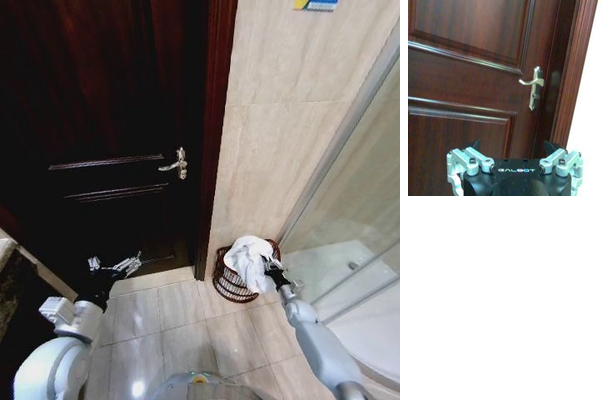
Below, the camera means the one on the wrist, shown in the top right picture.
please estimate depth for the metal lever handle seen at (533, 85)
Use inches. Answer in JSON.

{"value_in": 23}

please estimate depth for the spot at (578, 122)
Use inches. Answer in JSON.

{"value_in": 24}

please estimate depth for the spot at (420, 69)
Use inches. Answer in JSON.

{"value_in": 18}

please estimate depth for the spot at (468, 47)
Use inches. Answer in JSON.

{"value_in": 19}

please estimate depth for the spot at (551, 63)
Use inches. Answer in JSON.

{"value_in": 23}

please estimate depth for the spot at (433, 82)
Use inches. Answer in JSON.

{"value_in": 19}

